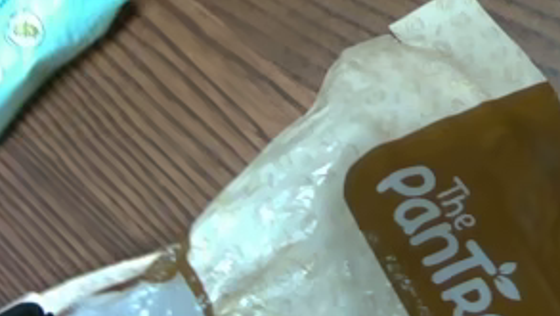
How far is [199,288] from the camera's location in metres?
0.161

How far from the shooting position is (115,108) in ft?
0.735

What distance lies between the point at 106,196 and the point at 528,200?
142mm

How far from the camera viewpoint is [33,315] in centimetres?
9.7

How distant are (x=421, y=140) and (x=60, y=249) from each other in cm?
13.7

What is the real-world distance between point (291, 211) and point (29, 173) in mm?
121

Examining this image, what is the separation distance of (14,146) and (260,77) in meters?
0.095

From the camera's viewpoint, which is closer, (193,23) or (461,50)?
(461,50)

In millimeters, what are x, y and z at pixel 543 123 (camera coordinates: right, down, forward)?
(66, -8, 146)

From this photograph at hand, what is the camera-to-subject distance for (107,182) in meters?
0.221

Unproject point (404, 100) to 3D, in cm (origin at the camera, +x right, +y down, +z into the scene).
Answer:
(3.1, -1.4, 15.3)

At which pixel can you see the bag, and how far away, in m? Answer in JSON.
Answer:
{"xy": [486, 251], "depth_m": 0.130}

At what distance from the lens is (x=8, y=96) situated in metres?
0.219

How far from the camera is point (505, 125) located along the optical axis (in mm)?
144

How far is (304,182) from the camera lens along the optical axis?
152mm

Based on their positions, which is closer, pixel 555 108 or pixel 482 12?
pixel 555 108

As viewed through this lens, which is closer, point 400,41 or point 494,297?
point 494,297

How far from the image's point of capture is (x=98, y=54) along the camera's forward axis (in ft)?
0.753
